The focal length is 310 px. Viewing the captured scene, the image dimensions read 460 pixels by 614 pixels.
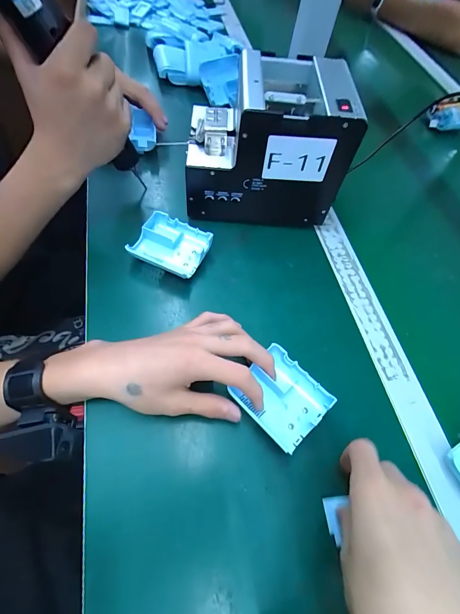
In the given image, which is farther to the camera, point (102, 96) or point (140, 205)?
point (140, 205)

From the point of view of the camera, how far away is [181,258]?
368mm

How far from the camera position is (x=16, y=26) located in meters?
0.269

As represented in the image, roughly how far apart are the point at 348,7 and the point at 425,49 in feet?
0.992

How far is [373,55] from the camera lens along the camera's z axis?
3.032ft

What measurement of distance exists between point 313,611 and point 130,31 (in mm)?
951

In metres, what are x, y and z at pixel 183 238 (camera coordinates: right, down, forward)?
(-0.056, -0.082, 0.373)

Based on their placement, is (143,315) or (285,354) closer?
(285,354)

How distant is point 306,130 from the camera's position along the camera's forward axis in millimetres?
309

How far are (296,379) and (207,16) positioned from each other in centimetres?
78.8

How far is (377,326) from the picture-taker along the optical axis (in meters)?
0.364

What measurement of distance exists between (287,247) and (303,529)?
300 mm

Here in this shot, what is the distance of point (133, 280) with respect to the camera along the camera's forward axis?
0.367 metres

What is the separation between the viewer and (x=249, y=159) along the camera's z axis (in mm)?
331

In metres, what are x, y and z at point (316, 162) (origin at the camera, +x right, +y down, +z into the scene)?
(0.093, -0.155, 0.335)

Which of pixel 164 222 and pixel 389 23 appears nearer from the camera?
pixel 164 222

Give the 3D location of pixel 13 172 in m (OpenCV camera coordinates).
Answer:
(-0.213, -0.132, 0.306)

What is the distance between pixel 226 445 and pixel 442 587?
17.7 centimetres

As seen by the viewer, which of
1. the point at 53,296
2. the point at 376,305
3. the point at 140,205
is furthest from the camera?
the point at 53,296

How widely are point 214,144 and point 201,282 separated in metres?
0.159

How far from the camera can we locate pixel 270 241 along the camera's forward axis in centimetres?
40.6

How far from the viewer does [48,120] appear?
12.18 inches

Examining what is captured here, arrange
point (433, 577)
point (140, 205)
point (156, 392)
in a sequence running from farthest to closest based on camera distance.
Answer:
1. point (140, 205)
2. point (156, 392)
3. point (433, 577)
